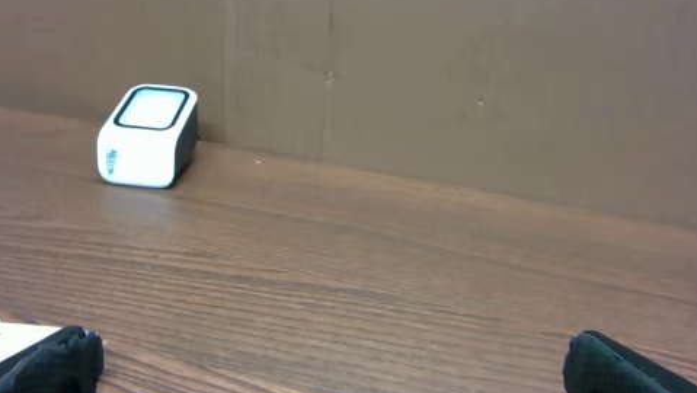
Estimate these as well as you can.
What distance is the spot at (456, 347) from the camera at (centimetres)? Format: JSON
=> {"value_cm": 36.8}
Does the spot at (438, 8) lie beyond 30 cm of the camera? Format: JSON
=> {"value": true}
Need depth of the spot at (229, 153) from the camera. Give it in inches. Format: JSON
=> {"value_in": 26.1}
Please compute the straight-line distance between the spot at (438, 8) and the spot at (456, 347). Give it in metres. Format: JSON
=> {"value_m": 0.384}
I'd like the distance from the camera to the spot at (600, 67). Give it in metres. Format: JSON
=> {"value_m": 0.539}
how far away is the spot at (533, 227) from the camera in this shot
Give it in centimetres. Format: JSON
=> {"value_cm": 55.4}
